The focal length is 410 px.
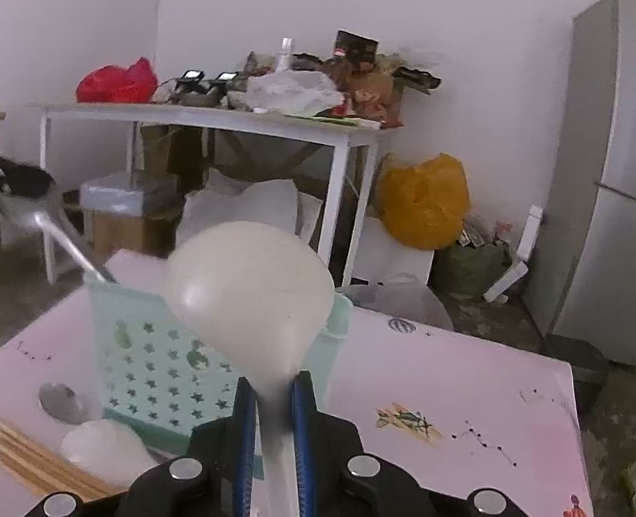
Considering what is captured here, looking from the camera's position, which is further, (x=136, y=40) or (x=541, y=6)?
(x=136, y=40)

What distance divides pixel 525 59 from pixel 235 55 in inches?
63.99

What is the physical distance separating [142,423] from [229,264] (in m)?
0.225

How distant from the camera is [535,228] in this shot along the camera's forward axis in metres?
1.866

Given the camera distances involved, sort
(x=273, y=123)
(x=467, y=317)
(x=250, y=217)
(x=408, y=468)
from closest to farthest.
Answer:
(x=408, y=468) < (x=273, y=123) < (x=250, y=217) < (x=467, y=317)

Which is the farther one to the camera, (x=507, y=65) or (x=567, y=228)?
(x=507, y=65)

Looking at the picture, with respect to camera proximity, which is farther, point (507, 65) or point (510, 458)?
point (507, 65)

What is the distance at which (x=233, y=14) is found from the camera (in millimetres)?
2120

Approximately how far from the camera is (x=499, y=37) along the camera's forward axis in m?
1.811

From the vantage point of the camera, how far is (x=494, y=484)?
1.010 ft

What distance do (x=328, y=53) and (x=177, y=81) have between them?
89.0 centimetres

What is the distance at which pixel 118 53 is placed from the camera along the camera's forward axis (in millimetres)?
2047

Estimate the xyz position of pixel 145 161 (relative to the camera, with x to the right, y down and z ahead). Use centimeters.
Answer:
(-85.6, -50.6, 191.3)

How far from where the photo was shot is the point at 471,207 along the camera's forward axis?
2.076 m

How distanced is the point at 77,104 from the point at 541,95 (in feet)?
6.991

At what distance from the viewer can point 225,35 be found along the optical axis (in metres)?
2.164

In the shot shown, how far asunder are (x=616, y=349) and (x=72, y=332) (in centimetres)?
209.3

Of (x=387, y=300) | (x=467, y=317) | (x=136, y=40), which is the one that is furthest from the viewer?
(x=136, y=40)

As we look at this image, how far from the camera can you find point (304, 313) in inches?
5.24

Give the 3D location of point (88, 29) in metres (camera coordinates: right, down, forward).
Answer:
(-1.205, -1.301, 1.752)

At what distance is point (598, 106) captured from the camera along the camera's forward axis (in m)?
1.408

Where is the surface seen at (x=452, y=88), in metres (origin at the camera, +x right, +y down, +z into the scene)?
(0.723, -0.891, 1.958)

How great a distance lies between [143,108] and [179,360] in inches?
39.69
